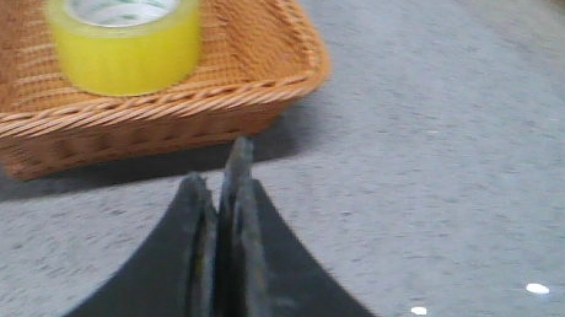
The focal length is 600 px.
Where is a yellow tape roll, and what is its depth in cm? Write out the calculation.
Location: (116, 31)
Edges: (53, 34), (199, 25)
Span in the image = sqrt((199 - 53)^2 + (34 - 25)^2) = 146 px
Actual span ≈ 10.1 cm
Depth = focal length * actual span / span in the image = 600 * 10.1 / 146 = 41.5 cm
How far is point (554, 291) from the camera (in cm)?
31.1
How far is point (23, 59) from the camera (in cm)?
47.9
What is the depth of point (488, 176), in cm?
37.8
